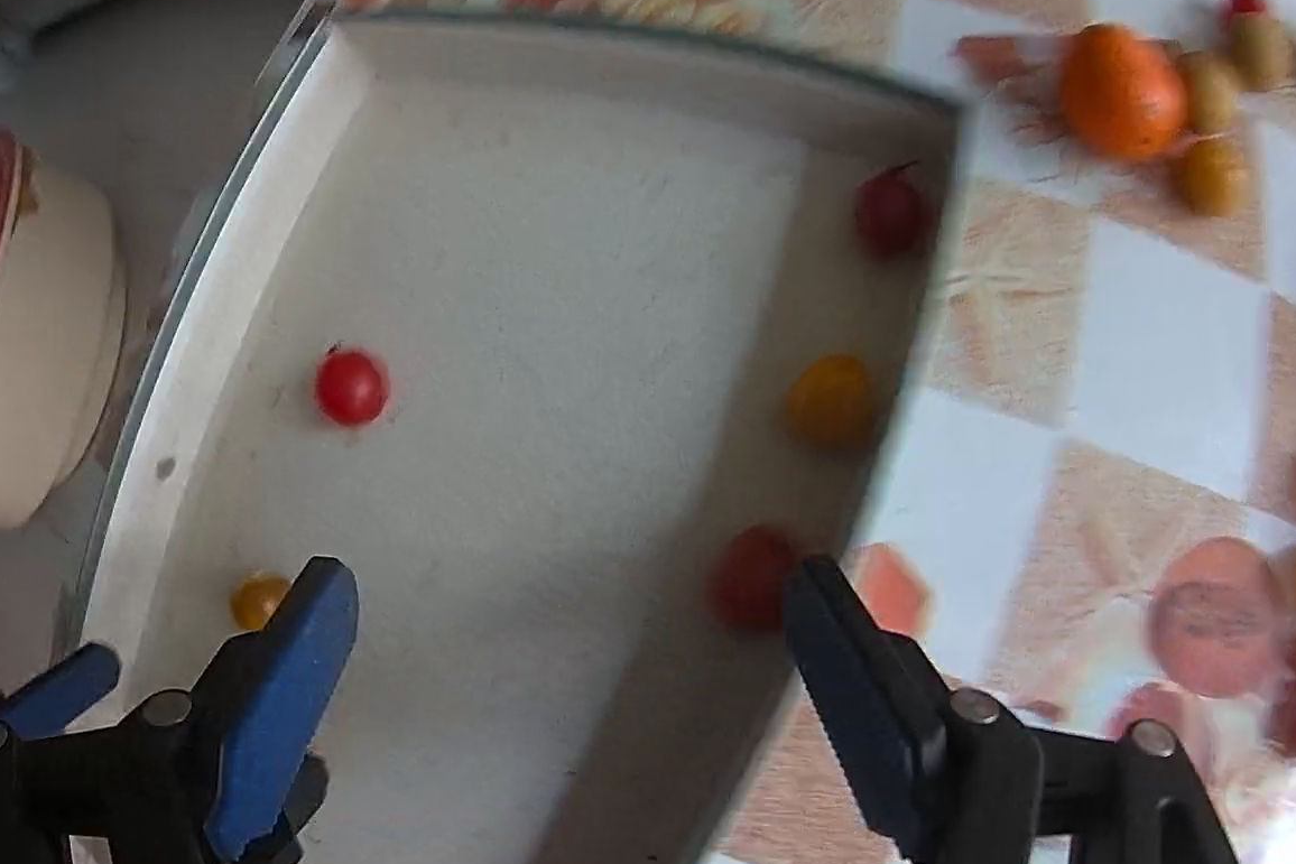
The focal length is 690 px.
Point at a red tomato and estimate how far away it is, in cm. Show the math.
Position in the image: (351, 390)
Opposite edges: (339, 424), (364, 350)
Size in the image = sqrt((364 - 339)^2 + (424 - 350)^2) = 78 px
True size ≈ 2.1 cm
Depth = focal length * true size / size in the image = 690 * 2.1 / 78 = 18.6 cm
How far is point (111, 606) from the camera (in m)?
0.20
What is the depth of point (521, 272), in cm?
19.1
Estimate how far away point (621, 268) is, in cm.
18.1
